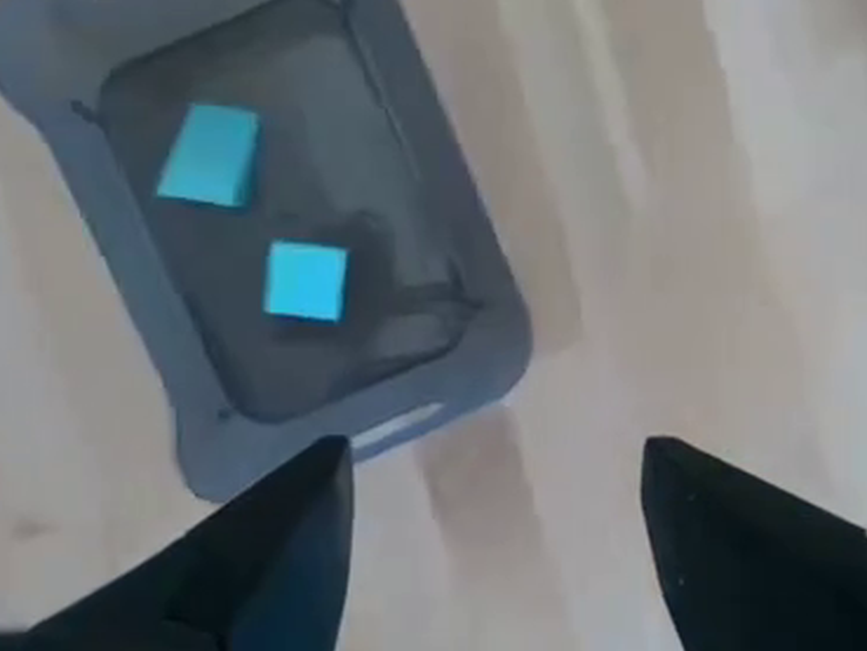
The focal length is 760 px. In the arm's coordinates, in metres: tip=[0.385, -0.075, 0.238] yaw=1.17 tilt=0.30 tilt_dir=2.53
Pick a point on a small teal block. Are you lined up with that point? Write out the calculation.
Small teal block: at (210, 165)
Spot straight below the gripper: (409, 340)
Gap right in the image ≈ -0.085 m
Gap up in the image ≈ 0.075 m
Image right, in the arm's axes = (cos(yaw), sin(yaw)) = (cos(1.17), sin(1.17)) = (0.390, 0.921)
Image up, in the arm's axes = (-sin(yaw), cos(yaw)) = (-0.921, 0.390)
Move = gap right × image right + gap up × image up = -0.085 × (0.390, 0.921) + 0.075 × (-0.921, 0.390) = (-0.102, -0.049) m
New position = tip + move = (0.385, -0.075) + (-0.102, -0.049) = (0.283, -0.124) m
Distance to move = √((-0.102)² + (-0.049)²) = 0.113 m
Lined up (within 0.02 m)? 0.113 ≥ 0.02, so no
